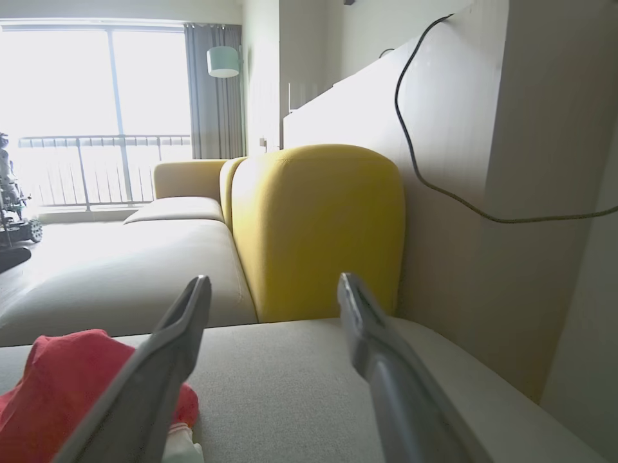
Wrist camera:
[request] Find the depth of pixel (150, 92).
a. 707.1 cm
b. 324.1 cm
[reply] b
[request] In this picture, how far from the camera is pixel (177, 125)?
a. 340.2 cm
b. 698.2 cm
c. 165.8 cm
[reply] a
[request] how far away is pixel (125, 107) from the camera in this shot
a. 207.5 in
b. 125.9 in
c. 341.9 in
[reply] b
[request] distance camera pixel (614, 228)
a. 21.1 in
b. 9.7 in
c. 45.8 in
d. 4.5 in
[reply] a
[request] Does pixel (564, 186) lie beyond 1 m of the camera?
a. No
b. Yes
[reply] a
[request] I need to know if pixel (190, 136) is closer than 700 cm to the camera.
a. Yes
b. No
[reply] a
